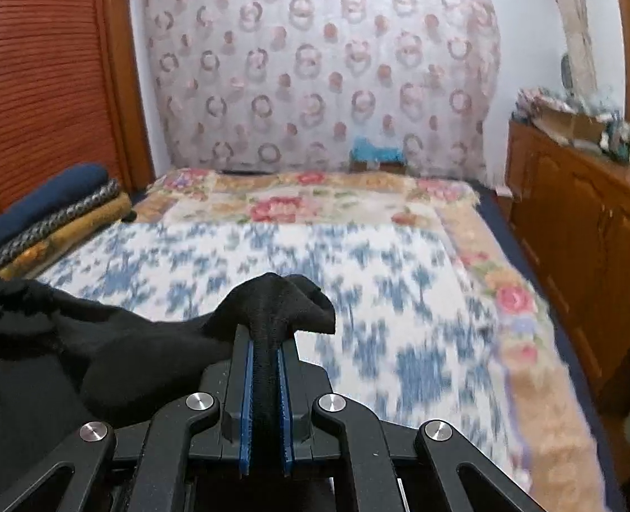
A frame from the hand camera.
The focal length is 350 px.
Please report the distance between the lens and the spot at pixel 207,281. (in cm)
37.6 centimeters
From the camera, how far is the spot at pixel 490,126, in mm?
1873 millimeters
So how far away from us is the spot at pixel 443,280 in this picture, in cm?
36.1 centimeters
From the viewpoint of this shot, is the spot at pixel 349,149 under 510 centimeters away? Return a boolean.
true
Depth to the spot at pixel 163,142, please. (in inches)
88.4 inches
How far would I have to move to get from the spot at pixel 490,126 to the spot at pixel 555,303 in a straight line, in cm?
114.5 centimeters
